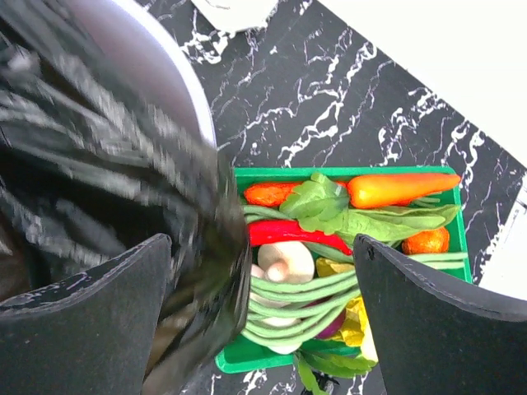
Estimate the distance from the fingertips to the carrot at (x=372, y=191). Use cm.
Around 31.5 cm.
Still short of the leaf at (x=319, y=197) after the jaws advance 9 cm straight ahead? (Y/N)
Y.
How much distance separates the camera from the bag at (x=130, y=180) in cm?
Around 18.4 cm.
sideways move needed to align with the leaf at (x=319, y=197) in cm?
7.2 cm right.
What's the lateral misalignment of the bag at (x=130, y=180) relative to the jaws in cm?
7.6 cm left.
